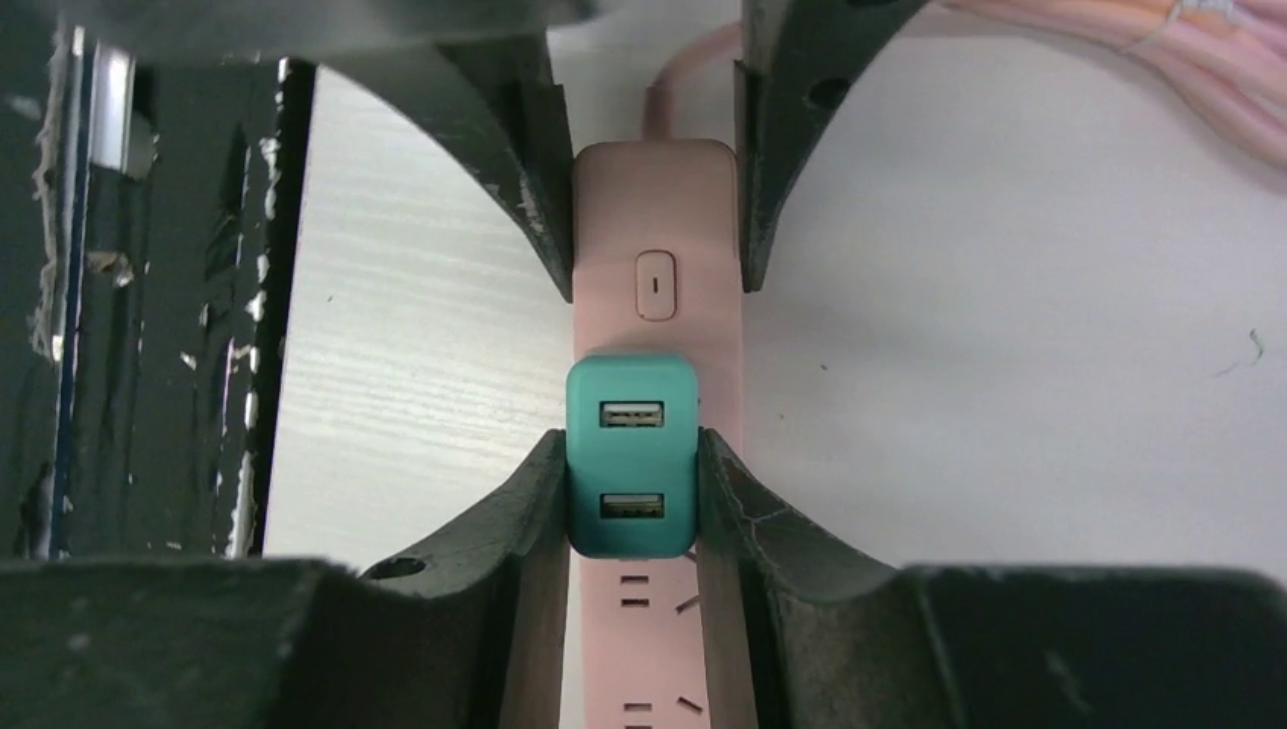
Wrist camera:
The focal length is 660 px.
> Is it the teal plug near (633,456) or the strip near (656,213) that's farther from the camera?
strip
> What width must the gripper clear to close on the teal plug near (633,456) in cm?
2.5
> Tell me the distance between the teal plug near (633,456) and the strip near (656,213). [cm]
7.2
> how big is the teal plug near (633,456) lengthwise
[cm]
3.9
